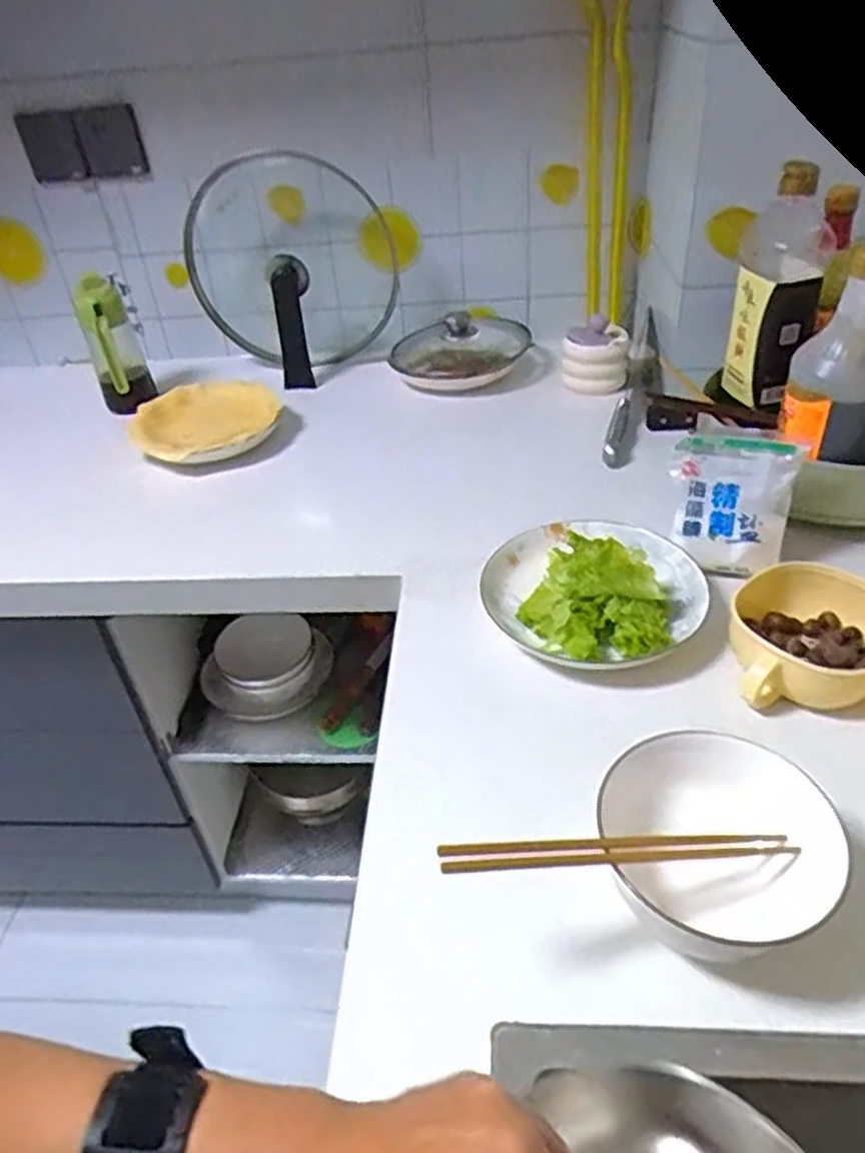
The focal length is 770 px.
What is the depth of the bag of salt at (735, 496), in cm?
72.6
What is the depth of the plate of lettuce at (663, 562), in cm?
70.0
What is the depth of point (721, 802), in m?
0.468
